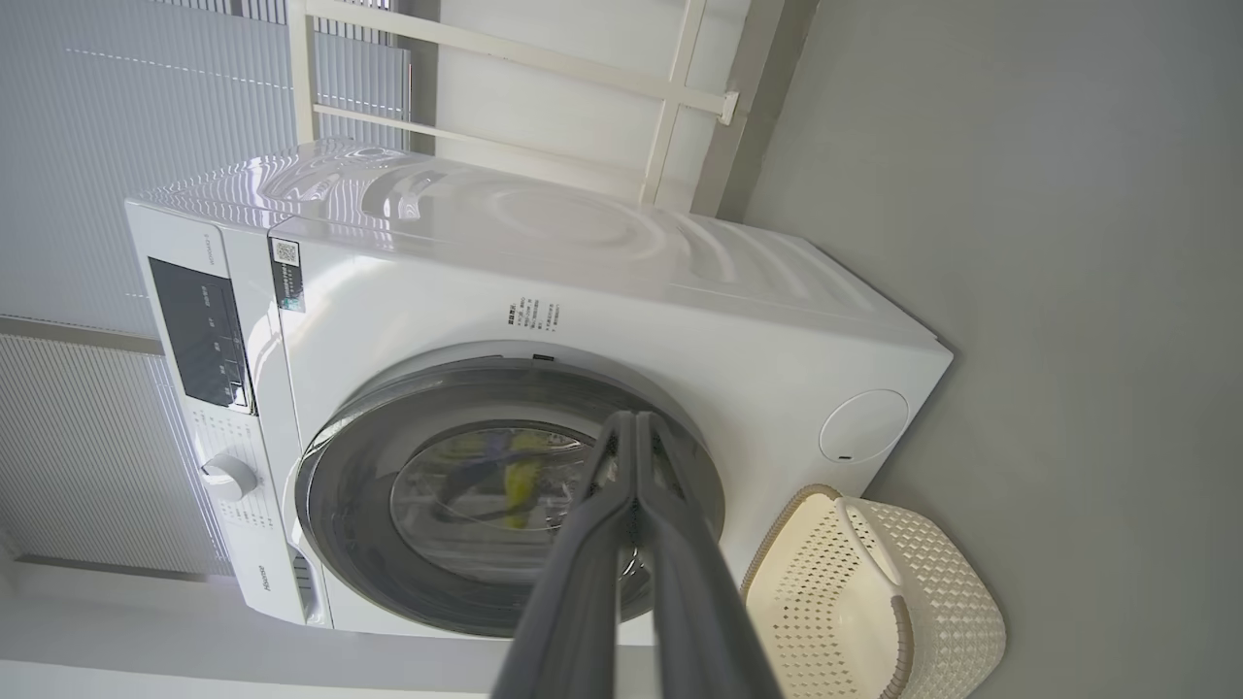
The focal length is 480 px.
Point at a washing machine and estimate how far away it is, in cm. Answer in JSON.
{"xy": [424, 307], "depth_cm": 41.4}
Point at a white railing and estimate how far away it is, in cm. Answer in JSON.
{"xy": [666, 88], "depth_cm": 107.4}
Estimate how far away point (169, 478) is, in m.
1.53
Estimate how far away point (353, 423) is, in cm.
41.8
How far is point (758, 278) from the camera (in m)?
0.55
